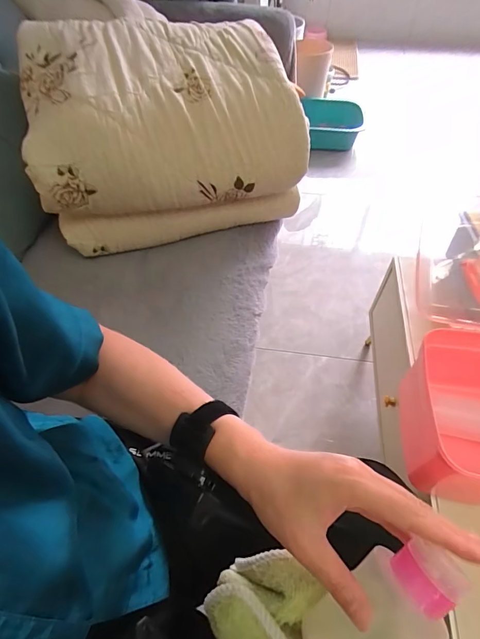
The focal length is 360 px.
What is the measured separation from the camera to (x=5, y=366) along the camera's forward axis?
0.256 m

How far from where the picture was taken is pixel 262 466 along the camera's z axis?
0.272 metres

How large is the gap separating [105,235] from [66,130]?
0.658 ft

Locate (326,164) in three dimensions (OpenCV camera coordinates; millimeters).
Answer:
(426, -767, 1796)

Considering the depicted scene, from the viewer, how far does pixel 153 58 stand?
0.688m

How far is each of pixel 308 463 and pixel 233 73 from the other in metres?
0.726

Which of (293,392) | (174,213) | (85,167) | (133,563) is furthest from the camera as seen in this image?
(293,392)

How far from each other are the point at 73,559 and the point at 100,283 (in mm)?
570

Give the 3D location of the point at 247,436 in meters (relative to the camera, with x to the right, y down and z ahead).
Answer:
(0.006, 0.096, 0.298)

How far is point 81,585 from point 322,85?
2.291 m

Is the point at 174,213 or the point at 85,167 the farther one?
the point at 174,213

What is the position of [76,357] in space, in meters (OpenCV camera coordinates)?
(-0.142, 0.033, 0.315)

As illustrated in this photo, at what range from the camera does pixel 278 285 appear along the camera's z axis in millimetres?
1260

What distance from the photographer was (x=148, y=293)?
0.724m

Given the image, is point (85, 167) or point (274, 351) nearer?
point (85, 167)

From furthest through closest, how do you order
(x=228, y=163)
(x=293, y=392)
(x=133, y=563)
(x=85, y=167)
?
(x=293, y=392)
(x=228, y=163)
(x=85, y=167)
(x=133, y=563)

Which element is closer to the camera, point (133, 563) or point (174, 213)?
point (133, 563)

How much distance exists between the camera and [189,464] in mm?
309

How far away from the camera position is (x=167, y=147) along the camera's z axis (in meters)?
0.643

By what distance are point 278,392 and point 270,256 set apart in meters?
0.397

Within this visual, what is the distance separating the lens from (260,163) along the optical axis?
2.262ft

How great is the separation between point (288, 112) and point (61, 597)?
0.738 m

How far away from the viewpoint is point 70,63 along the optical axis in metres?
0.654
